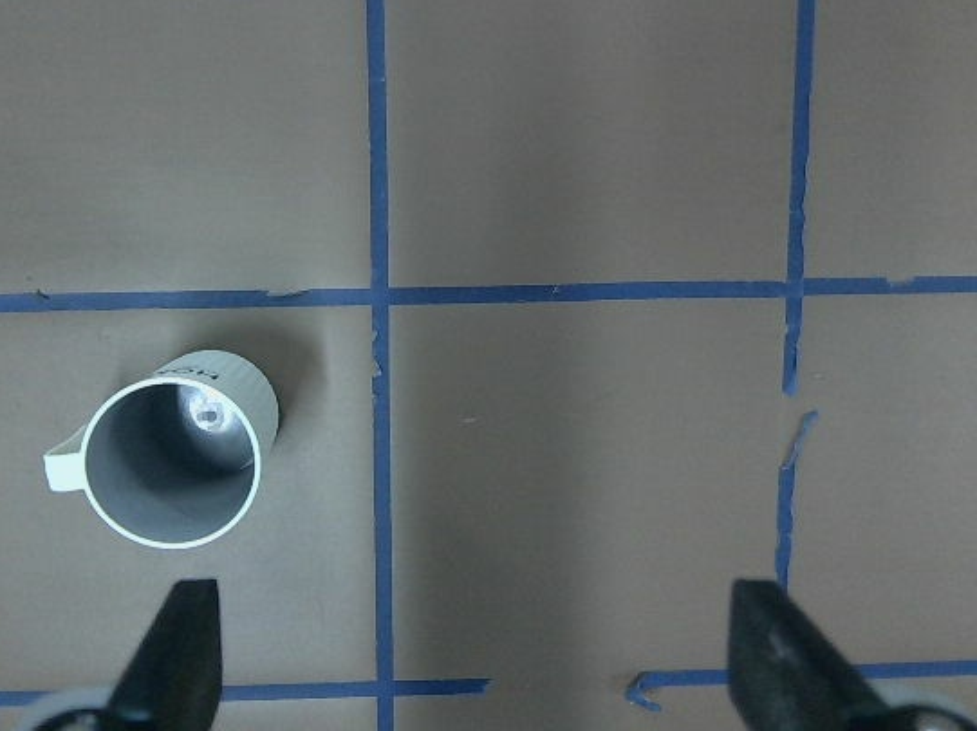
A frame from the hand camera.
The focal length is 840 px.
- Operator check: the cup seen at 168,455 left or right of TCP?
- Left.
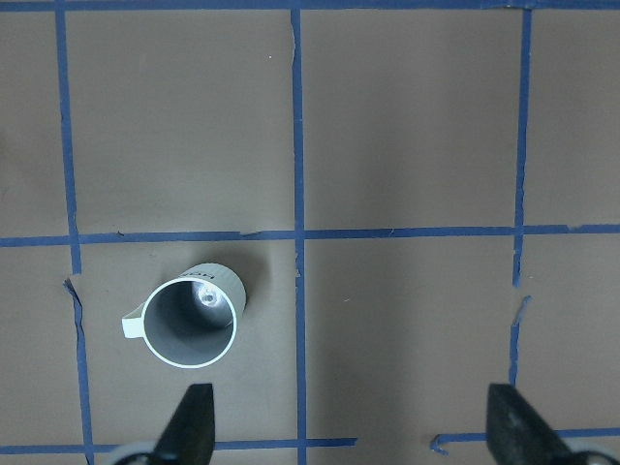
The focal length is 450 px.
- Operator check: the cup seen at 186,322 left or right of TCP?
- Left.
